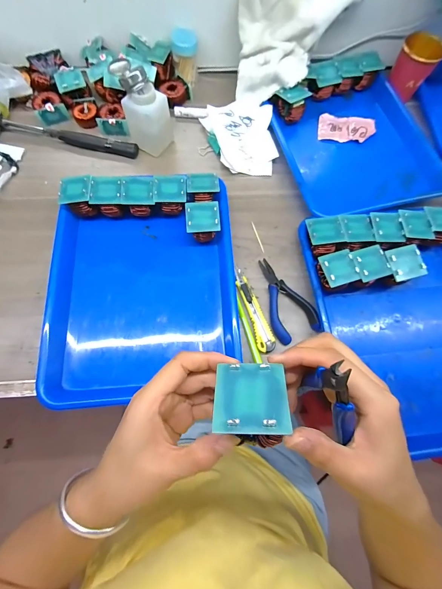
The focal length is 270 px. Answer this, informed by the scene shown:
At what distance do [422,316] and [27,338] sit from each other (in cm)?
56.3

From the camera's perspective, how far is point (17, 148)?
46.9 centimetres

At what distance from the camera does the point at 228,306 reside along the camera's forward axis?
1.215ft

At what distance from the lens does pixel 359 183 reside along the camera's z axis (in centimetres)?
46.9

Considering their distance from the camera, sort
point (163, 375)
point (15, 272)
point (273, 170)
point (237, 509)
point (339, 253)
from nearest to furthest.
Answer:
point (163, 375), point (237, 509), point (339, 253), point (15, 272), point (273, 170)

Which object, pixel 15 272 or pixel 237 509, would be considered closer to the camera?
pixel 237 509

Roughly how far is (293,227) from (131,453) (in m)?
0.373

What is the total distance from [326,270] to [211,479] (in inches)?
11.86

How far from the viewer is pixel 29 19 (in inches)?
18.38

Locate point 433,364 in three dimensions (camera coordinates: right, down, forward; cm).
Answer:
(29.2, 9.6, 37.2)

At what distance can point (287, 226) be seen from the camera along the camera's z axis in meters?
0.431

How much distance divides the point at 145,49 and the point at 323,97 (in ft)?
1.122

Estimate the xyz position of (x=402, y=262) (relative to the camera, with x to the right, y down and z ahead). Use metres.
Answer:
(0.248, -0.043, 0.369)

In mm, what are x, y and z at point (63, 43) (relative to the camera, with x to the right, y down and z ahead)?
(-292, -465, 500)

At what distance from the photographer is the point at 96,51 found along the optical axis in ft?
1.562

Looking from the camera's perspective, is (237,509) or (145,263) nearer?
(237,509)

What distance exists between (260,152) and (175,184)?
17.9 centimetres

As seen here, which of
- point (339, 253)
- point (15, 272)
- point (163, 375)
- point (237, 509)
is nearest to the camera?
point (163, 375)

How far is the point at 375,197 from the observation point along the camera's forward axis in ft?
1.468

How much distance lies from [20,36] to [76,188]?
1.169 ft

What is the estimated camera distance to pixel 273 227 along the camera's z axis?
43.2 centimetres

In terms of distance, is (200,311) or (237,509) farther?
(200,311)

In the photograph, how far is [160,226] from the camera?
430mm
